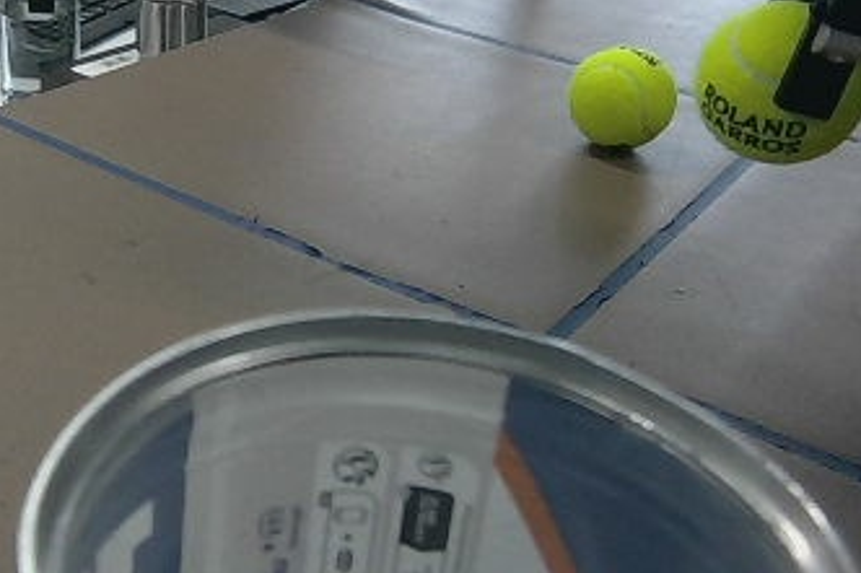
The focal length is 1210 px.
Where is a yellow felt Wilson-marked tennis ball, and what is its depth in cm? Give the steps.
Location: (623, 92)
Edge pixels: (569, 97), (675, 97)
Span in the image = 675 - 569 = 106 px
Physical span: about 6.5 cm
Depth = focal length * physical span / span in the image = 1210 * 6.5 / 106 = 74.2 cm
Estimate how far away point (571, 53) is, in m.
0.97
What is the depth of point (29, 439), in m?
0.47
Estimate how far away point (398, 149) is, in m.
0.77
